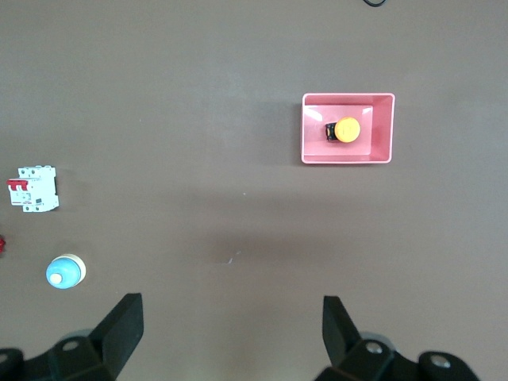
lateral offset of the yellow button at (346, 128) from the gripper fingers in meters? 0.153 m right
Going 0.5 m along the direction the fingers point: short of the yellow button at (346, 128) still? Nope
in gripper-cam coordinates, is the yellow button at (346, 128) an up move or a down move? Up
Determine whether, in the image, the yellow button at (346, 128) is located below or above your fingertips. Above
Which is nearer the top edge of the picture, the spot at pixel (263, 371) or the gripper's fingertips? The gripper's fingertips
